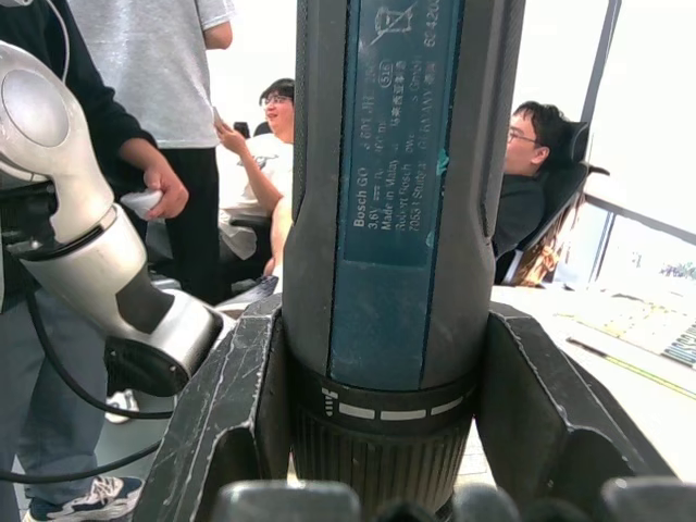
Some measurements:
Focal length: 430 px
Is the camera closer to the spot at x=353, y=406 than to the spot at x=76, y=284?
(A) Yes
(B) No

A

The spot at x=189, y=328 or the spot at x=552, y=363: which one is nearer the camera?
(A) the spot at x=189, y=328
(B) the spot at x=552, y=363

B

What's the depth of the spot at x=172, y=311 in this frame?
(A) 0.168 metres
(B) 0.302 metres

B

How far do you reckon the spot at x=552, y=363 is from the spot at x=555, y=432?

0.011 metres

